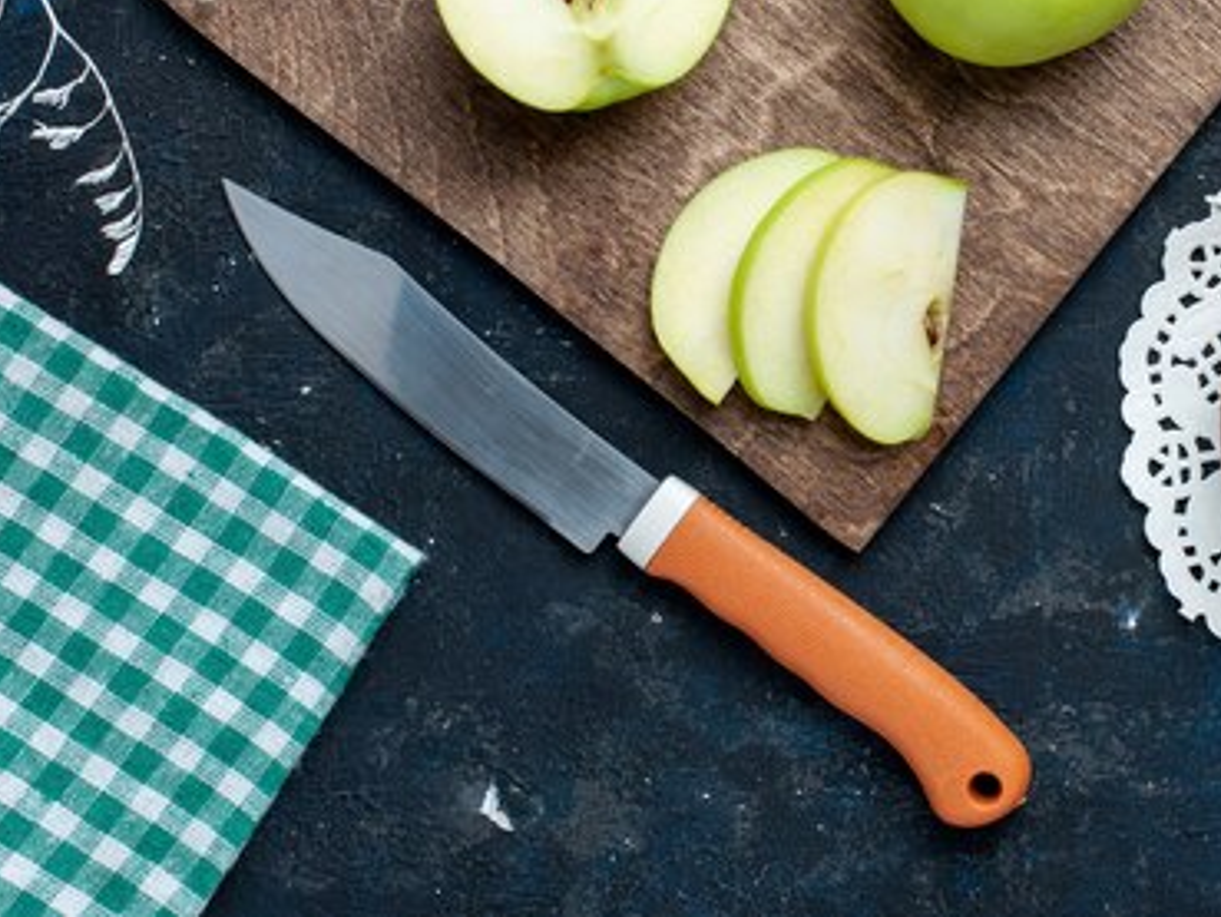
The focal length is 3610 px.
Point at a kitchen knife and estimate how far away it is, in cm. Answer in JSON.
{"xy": [636, 511], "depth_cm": 89.1}
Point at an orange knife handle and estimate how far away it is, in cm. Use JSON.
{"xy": [838, 653], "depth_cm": 88.8}
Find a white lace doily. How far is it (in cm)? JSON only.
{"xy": [1209, 336], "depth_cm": 90.5}
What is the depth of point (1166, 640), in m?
0.915
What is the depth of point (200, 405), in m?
0.911
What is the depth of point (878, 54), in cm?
89.7
